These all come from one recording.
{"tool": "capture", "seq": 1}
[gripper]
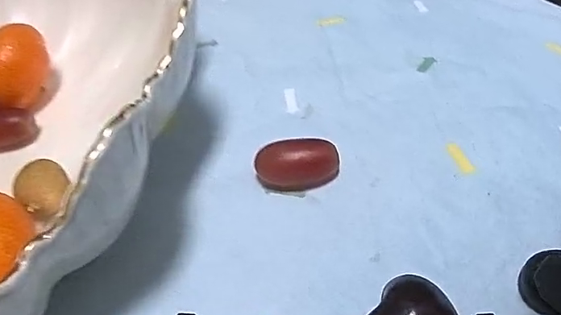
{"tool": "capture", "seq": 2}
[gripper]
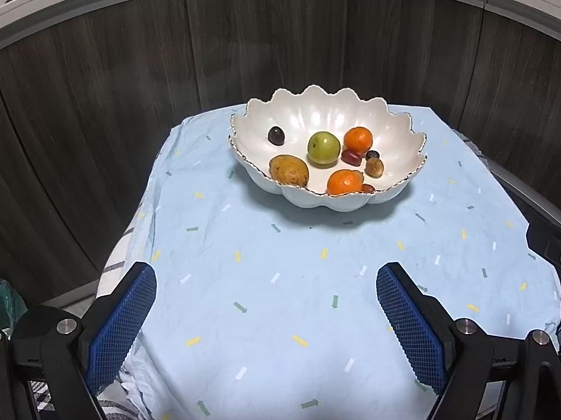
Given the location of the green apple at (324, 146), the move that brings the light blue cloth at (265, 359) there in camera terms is 8.2 cm to the right, 20.8 cm up and 17.9 cm forward.
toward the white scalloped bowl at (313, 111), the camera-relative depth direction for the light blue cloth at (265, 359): farther
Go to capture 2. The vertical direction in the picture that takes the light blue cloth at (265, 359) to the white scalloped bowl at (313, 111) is up.
